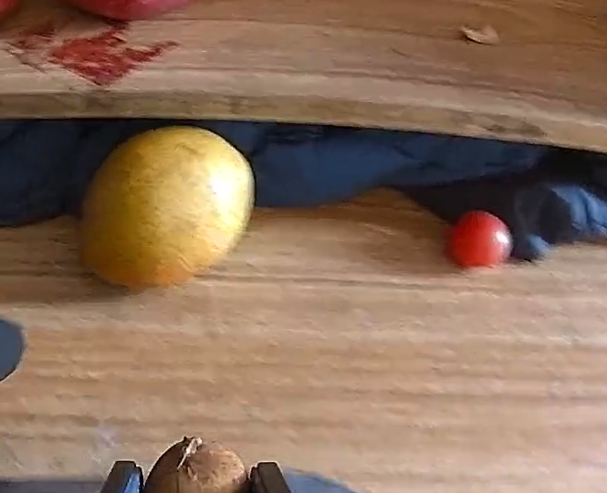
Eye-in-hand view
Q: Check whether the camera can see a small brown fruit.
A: yep
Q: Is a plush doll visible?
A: nope
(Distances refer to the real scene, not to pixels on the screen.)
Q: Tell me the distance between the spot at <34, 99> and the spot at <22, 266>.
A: about 68 millimetres
